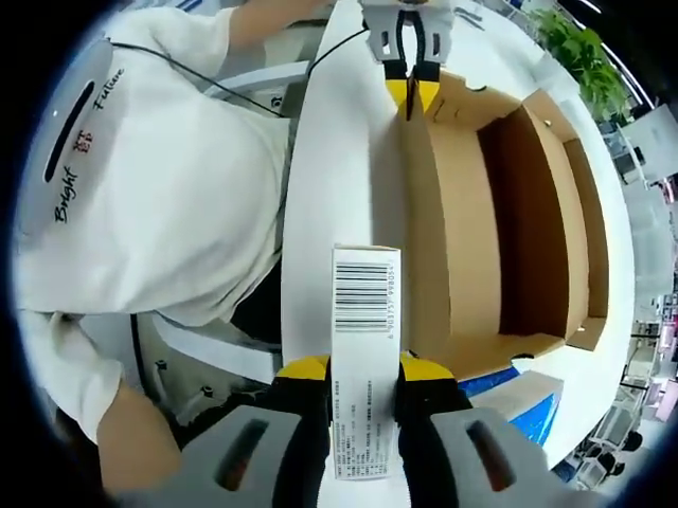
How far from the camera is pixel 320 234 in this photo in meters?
0.218

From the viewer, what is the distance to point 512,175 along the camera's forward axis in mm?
221

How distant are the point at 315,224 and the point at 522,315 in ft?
0.853

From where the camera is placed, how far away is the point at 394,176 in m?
0.234

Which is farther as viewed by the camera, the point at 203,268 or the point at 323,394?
the point at 203,268

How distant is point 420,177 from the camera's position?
18.3 centimetres

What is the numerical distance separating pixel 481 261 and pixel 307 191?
0.690 ft

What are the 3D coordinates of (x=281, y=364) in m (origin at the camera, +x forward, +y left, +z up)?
(0.275, 0.106, -0.149)

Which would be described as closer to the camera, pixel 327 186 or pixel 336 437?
pixel 336 437

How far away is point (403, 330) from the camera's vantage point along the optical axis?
21.5 cm

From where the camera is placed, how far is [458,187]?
24.0 cm

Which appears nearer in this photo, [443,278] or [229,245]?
[443,278]

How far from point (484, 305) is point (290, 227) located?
0.232 m

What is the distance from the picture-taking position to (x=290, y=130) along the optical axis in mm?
315

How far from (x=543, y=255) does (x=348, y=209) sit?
222 mm

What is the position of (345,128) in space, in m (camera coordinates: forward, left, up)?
(0.236, 0.013, 0.157)

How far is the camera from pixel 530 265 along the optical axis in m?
0.201

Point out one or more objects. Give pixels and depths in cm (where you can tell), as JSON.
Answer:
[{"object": "green plant", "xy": [583, 54]}, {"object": "box", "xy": [499, 213], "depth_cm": 24.1}, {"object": "white shirt", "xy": [138, 180]}, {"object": "white table", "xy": [339, 180], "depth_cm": 22.7}, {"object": "pack", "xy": [362, 307], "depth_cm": 8.3}]
